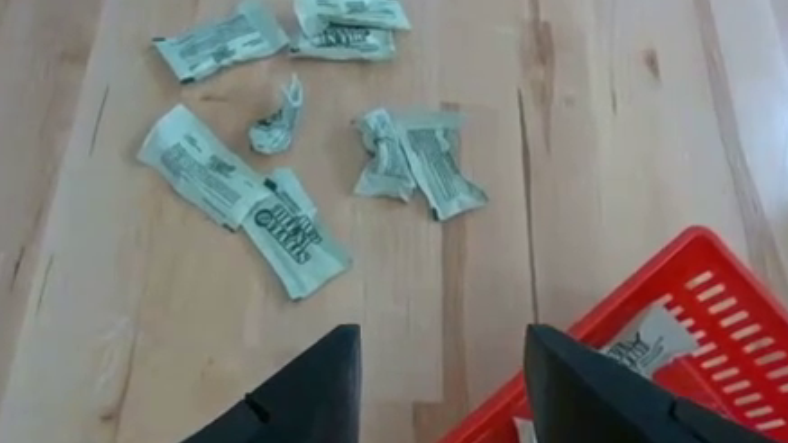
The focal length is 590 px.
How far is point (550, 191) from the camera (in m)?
0.300
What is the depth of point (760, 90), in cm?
34.7
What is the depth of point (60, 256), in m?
0.251
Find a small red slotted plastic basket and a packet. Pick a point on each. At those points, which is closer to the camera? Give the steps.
Small red slotted plastic basket: pixel (758, 375), depth ≈ 25.0 cm
Packet: pixel (246, 36), depth ≈ 30.2 cm
Depths: 25.0 < 30.2
Answer: small red slotted plastic basket
